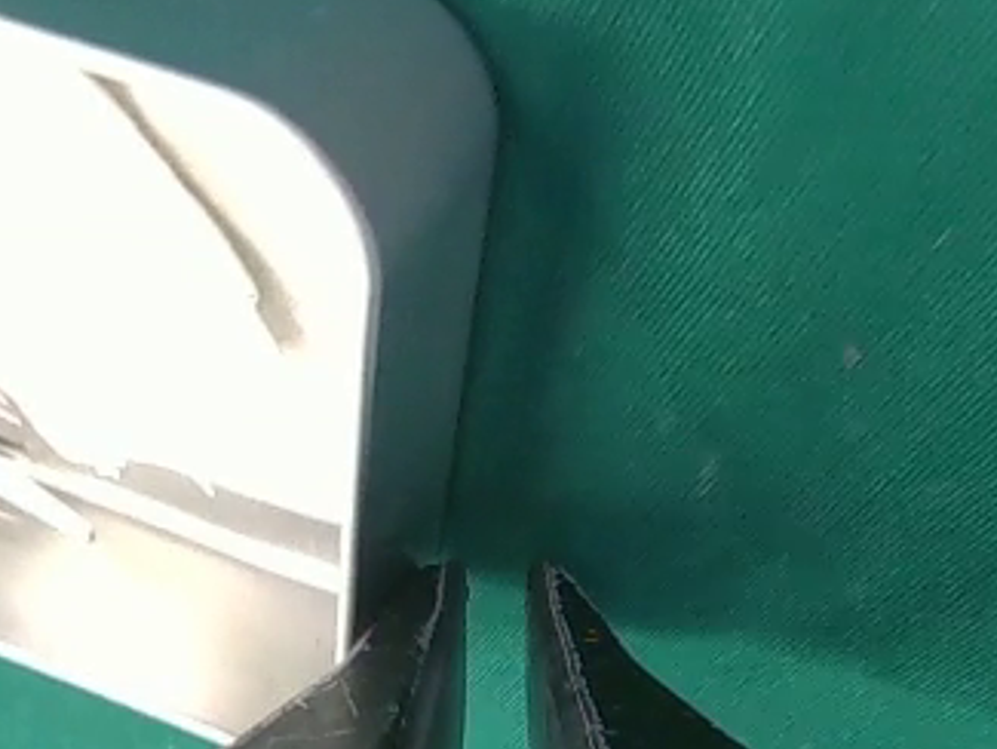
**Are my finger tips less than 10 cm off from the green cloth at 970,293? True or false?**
True

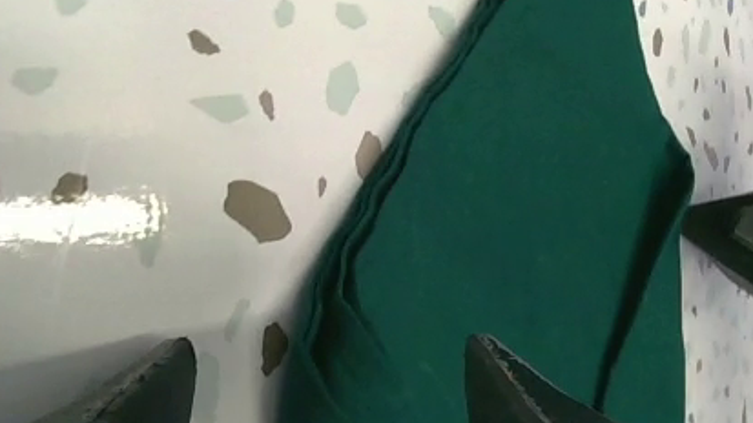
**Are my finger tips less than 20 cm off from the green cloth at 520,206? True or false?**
True

